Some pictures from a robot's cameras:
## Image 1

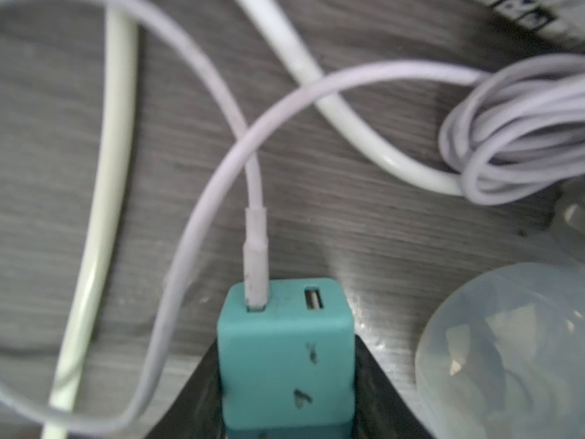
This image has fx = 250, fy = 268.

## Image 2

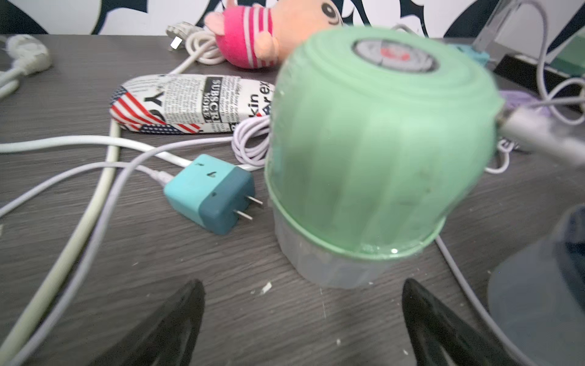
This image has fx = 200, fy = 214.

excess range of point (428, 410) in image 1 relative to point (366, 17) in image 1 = 4.5cm
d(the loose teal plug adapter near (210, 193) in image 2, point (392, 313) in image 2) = 12.4cm
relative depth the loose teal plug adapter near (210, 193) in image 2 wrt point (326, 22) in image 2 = -12.6cm
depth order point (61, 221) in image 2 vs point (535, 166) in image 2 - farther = Point (535, 166) in image 2
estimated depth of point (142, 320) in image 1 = 8.6cm
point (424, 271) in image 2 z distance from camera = 13.4cm
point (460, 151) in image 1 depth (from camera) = 7.5cm
